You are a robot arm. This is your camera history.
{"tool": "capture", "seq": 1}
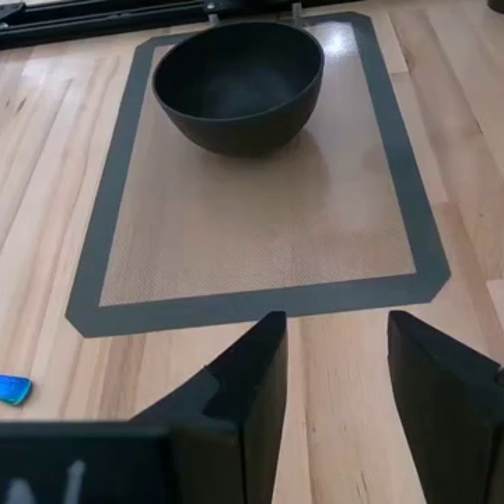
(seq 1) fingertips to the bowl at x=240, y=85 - Left by 2.8 inches, up by 2.5 inches, forward by 15.3 inches
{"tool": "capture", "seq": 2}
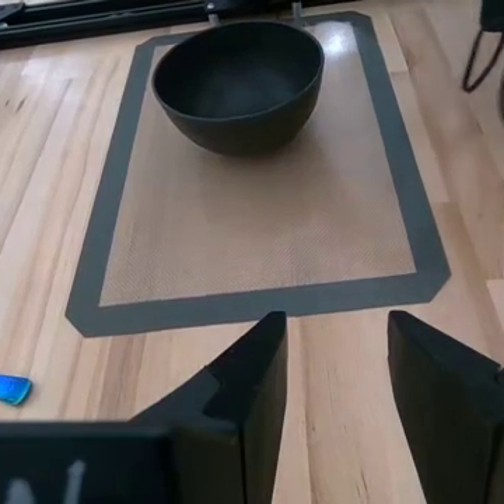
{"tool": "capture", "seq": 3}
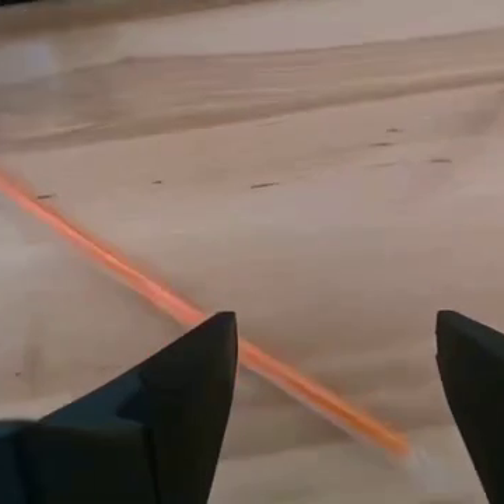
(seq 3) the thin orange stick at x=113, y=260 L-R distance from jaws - Left by 2.9 inches
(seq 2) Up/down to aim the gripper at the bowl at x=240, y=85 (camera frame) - Up
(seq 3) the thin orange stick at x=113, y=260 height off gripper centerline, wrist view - Up by 0.1 inches
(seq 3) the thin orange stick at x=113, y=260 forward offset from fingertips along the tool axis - 1.8 inches
